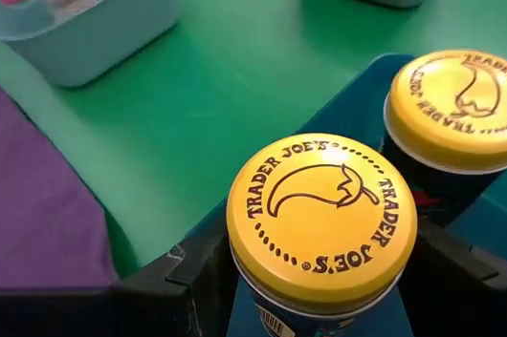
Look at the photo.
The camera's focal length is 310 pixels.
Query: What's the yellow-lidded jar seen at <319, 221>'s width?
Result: ~4.8 centimeters
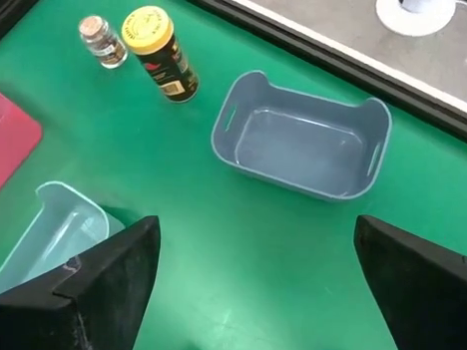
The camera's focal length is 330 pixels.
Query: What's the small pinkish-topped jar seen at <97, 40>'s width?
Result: ~3.7 centimeters
